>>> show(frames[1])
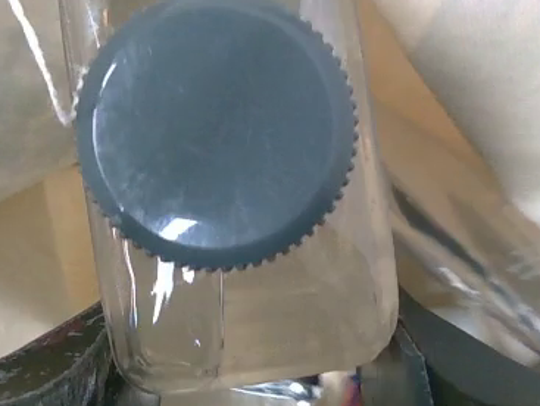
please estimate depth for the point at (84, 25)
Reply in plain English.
Depth: 3.5 in.
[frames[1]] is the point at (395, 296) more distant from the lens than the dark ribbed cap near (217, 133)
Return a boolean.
True
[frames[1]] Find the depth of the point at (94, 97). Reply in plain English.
2.7 in, roughly.
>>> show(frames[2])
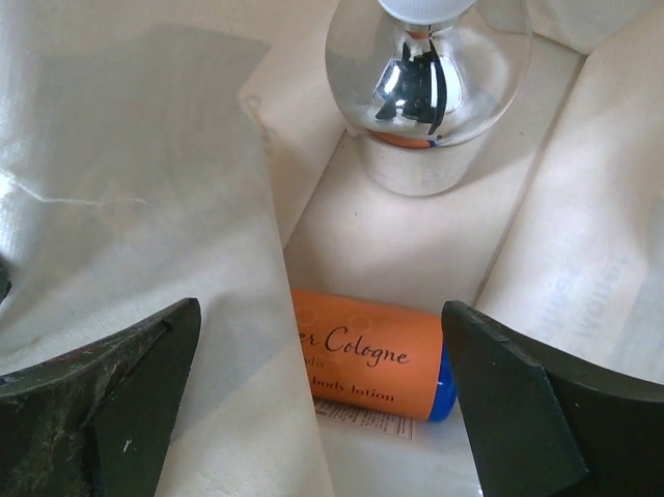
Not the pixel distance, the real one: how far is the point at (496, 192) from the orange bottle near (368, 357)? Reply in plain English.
roughly 5.0 in
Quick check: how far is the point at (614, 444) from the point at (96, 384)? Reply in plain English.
That's roughly 3.7 in.
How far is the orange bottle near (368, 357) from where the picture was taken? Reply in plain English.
Around 7.5 in.
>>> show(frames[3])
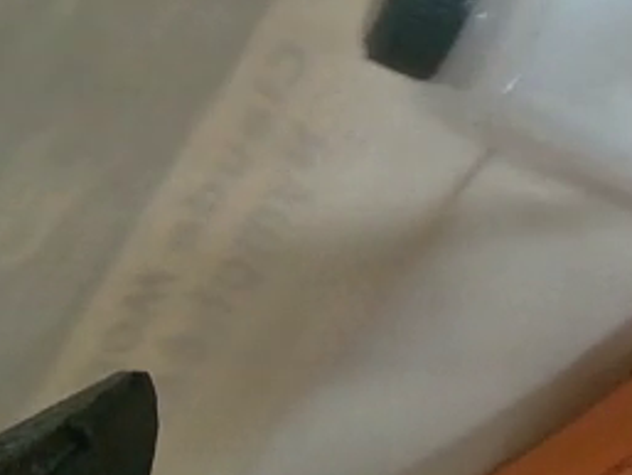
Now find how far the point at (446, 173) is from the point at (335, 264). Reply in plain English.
Around 1.5 in.
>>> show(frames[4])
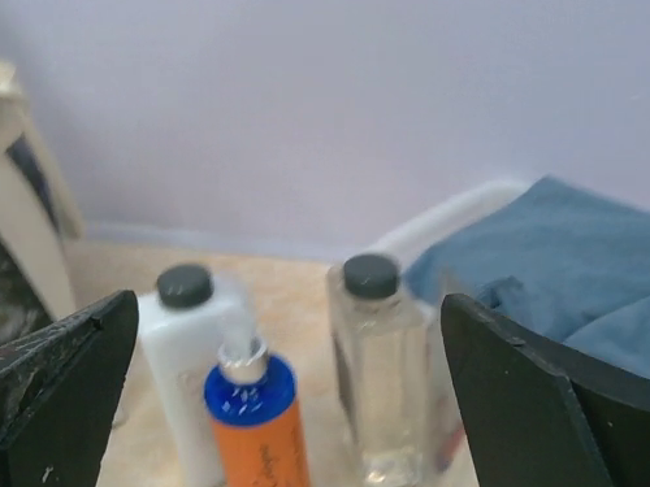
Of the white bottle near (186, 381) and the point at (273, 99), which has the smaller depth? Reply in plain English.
The white bottle near (186, 381), it seems.
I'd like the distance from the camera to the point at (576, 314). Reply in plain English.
About 15.5 in.
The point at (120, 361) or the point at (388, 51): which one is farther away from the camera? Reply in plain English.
The point at (388, 51) lies farther out.
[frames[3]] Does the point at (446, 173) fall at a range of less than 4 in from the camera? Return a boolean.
False
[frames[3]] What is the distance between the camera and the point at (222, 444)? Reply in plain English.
Around 10.2 in.
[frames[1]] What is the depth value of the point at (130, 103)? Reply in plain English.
2.7 in, roughly.
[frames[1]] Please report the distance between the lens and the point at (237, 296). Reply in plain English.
Estimated at 3.5 in.
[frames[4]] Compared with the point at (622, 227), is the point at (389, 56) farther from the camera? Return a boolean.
True
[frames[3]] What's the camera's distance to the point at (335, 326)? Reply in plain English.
That's 10.1 in.
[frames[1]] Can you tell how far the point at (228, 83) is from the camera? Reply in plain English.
I'd say 2.7 in.
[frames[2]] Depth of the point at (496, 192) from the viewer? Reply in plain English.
It's roughly 9.5 in from the lens.
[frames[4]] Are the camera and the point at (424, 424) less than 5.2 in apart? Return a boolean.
False
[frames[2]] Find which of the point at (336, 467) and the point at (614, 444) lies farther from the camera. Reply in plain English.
The point at (336, 467) is further.
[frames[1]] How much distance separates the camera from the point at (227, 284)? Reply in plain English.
Roughly 3.5 in.
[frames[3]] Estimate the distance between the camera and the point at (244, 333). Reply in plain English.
It's roughly 10.1 in from the lens.
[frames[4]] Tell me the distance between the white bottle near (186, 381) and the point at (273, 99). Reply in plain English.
My estimate is 15.2 in.
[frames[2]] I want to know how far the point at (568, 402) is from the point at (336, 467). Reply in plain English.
My estimate is 5.3 in.
